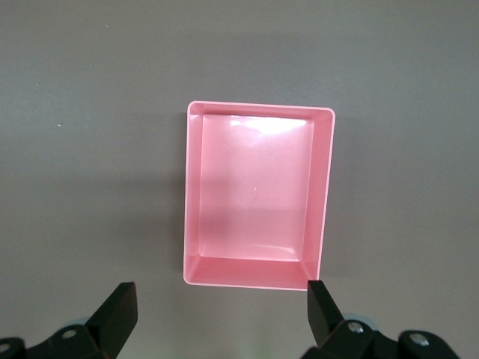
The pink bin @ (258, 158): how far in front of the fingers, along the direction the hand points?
The pink bin @ (258, 158): 0.423 m.
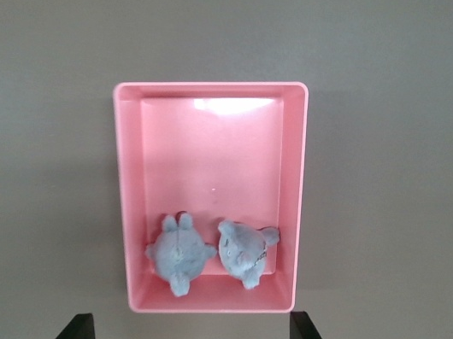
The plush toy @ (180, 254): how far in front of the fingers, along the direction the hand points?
The plush toy @ (180, 254): 0.324 m.
